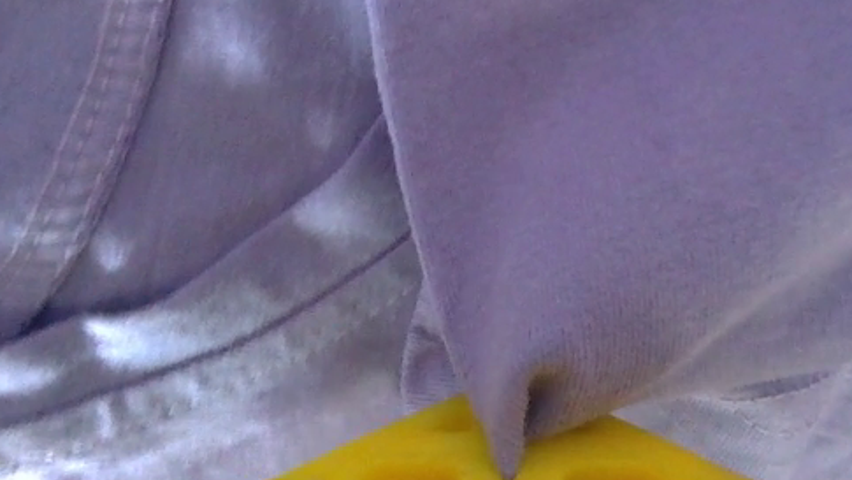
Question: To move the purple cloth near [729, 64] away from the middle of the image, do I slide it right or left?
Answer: Right

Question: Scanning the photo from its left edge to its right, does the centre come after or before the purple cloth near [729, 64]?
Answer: Before

